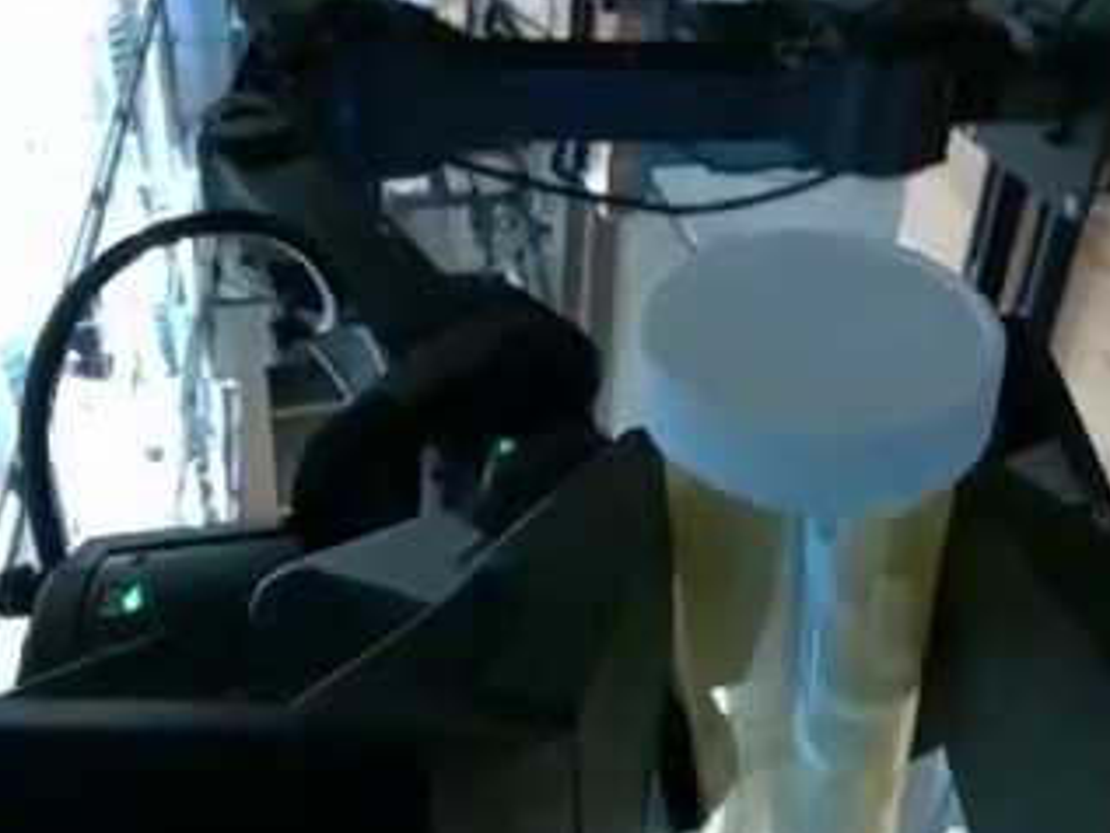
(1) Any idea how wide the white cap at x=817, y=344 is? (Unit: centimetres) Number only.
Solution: 2.8
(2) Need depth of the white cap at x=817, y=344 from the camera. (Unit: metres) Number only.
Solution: 0.089
